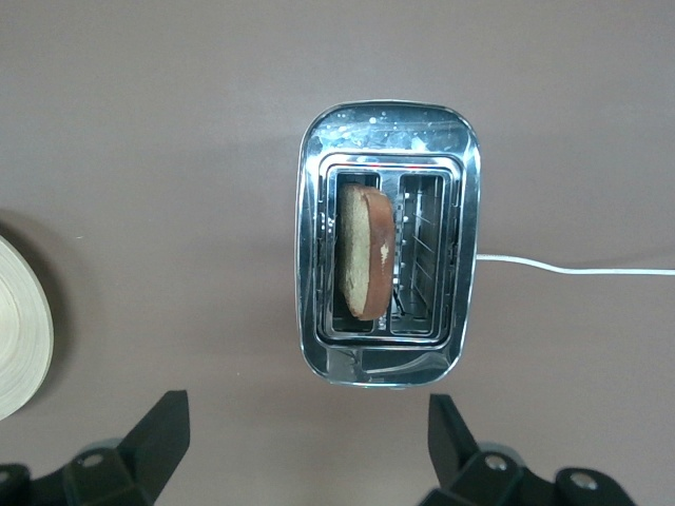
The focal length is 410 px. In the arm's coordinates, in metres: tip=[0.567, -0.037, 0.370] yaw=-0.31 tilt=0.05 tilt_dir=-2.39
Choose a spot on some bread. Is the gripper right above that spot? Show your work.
Bread: pixel (366, 234)
Going straight down, the gripper lands at: (330, 288)
Error right in the image ~ 0.029 m
Error up in the image ~ 0.051 m
Image right, in the arm's axes = (cos(yaw), sin(yaw)) = (cos(-0.31), sin(-0.31)) = (0.952, -0.305)
Image up, in the arm's axes = (-sin(yaw), cos(yaw)) = (0.305, 0.952)
Move = error right * image right + error up * image up = 0.029 * (0.952, -0.305) + 0.051 * (0.305, 0.952) = (0.043, 0.040) m
Target = tip + move = (0.567, -0.037) + (0.043, 0.040) = (0.610, 0.003) m
Distance to move = sqrt(0.043**2 + 0.040**2) = 0.059 m
Lined up (within 0.02 m)? 0.059 >= 0.02, so no
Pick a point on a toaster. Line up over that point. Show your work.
Toaster: pixel (411, 150)
Going straight down, the gripper lands at: (330, 288)
Error right in the image ~ 0.067 m
Error up in the image ~ 0.115 m
Image right, in the arm's axes = (cos(yaw), sin(yaw)) = (cos(-0.31), sin(-0.31)) = (0.952, -0.305)
Image up, in the arm's axes = (-sin(yaw), cos(yaw)) = (0.305, 0.952)
Move = error right * image right + error up * image up = 0.067 * (0.952, -0.305) + 0.115 * (0.305, 0.952) = (0.099, 0.089) m
Target = tip + move = (0.567, -0.037) + (0.099, 0.089) = (0.666, 0.052) m
Distance to move = sqrt(0.099**2 + 0.089**2) = 0.133 m
Lined up to begin with (within 0.02 m)? 0.133 >= 0.02, so no
